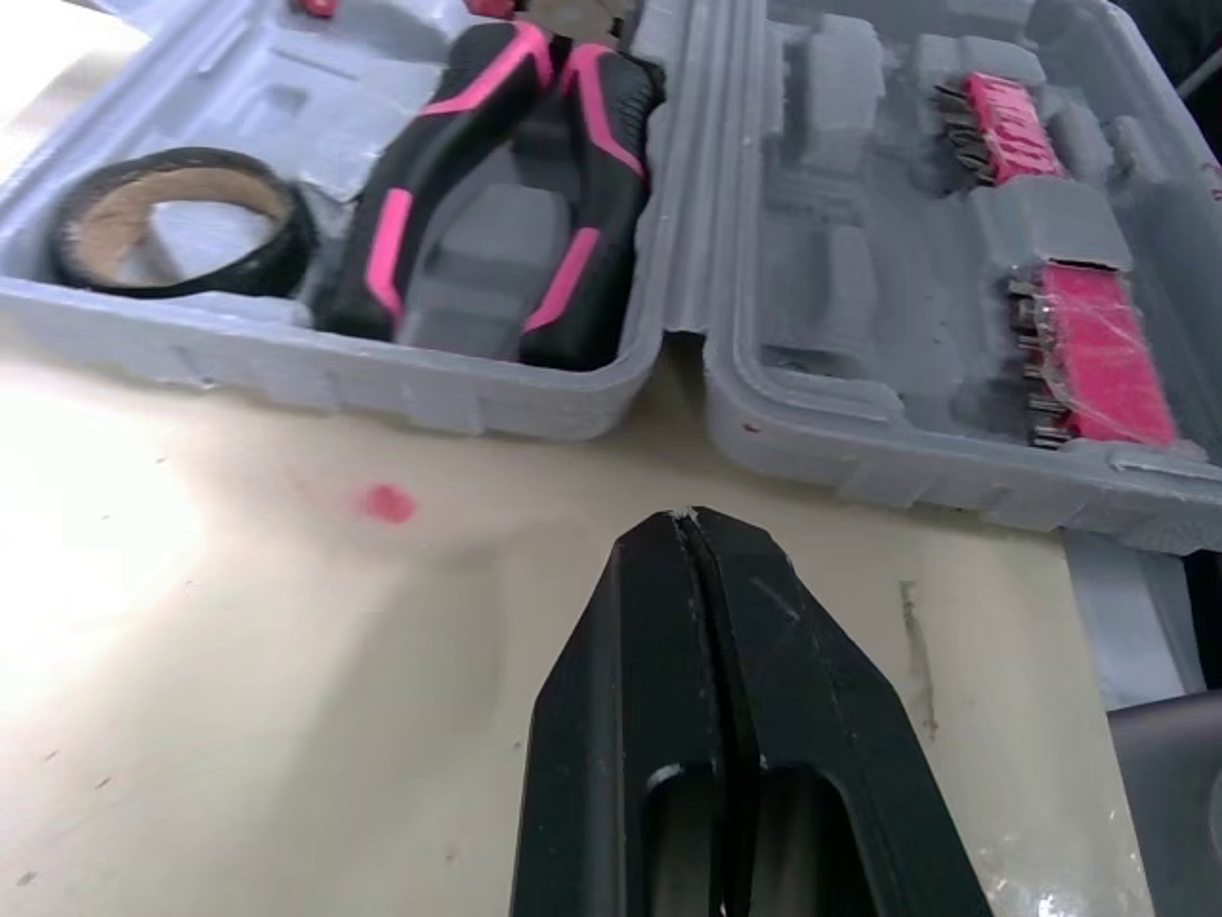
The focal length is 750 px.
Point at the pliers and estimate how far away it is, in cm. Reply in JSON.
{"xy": [499, 75], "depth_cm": 16.4}
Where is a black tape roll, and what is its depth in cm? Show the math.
Location: (104, 211)
Opposite edges: (54, 222), (312, 222)
Size in the image = 312 - 54 = 258 px
True size ≈ 4.4 cm
Distance = focal length × true size / size in the image = 750 × 4.4 / 258 = 12.8 cm
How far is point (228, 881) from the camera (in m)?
0.10
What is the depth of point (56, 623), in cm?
11.0
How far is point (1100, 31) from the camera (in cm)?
22.0
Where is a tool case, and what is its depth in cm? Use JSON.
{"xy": [804, 243], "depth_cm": 16.1}
